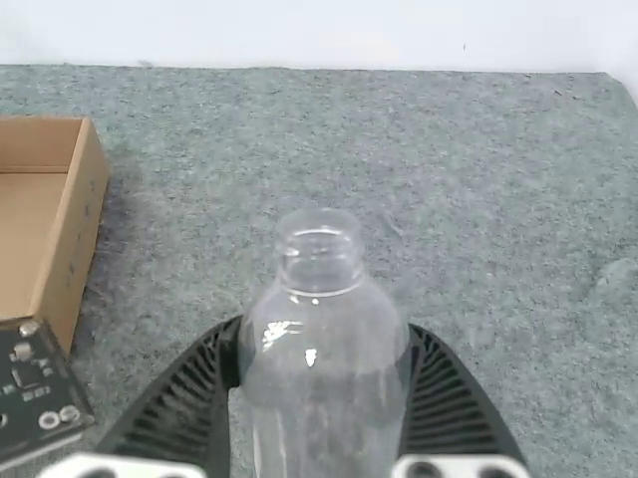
(1) Camera-to-surface at (x=195, y=408) range? Roughly is fine.
Solution: The depth is 9 centimeters.
(2) Distance of the surface at (x=488, y=450) from the lens? Roughly is fine.
Solution: It's roughly 8 centimeters from the lens.
(3) How much extra depth does the surface at (x=503, y=49) have over the surface at (x=416, y=389)? Roughly is fine.
Solution: My estimate is 41 centimeters.
(4) For this image, determine the depth of the surface at (x=400, y=79). Roughly is fine.
Solution: Maybe 49 centimeters.
